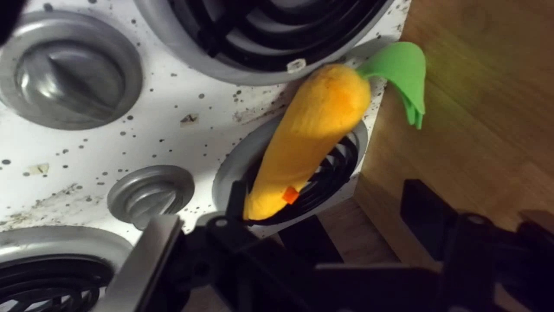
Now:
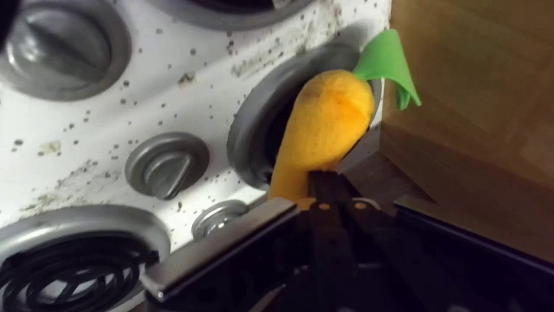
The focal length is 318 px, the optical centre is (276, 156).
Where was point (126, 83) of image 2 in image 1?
[130, 117]
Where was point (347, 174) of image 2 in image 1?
[319, 215]
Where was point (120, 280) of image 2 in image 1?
[76, 301]
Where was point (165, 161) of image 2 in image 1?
[152, 194]
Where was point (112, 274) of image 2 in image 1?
[69, 296]
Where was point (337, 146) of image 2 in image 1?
moved
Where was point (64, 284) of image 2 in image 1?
[15, 303]
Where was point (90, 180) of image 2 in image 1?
[70, 202]
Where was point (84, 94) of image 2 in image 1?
[87, 126]
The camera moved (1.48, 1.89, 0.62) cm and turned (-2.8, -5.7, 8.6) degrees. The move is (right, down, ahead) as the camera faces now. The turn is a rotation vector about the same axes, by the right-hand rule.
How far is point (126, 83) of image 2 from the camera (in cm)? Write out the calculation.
In image 1: (130, 117)
Lens distortion: small
Without the rotation = (130, 117) rotated by (2.8, 5.7, -8.6) degrees = (161, 122)
Parallax in y = 122 - 83 = 39 px
Pixels from centre = 122 - 156 = -34 px
Depth = (focal length * move down - pixels from centre * move ahead) / parallax = (318 * 1.89 - (-34) * 0.62) / 39 = (601.02 - (-21.08)) / 39 = 622.1 / 39 = 16.0 cm
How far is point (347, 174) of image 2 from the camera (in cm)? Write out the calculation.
In image 1: (319, 215)
Lens distortion: small
Without the rotation = (319, 215) rotated by (2.8, 5.7, -8.6) degrees = (359, 191)
Parallax in y = 191 - 174 = 17 px
Pixels from centre = 191 - 156 = 35 px
Depth = (focal length * move down - pixels from centre * move ahead) / parallax = (318 * 1.89 - 35 * 0.62) / 17 = (601.02 - 21.7) / 17 = 579.32 / 17 = 34.1 cm
